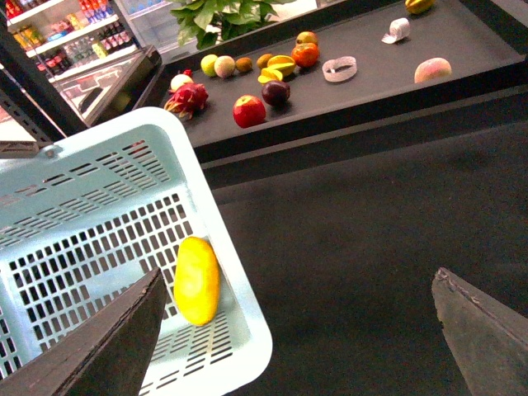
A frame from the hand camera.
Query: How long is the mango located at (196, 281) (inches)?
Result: 4.7 inches.
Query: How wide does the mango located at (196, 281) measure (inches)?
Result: 2.4 inches.
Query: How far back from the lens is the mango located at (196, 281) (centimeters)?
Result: 43.4 centimeters.
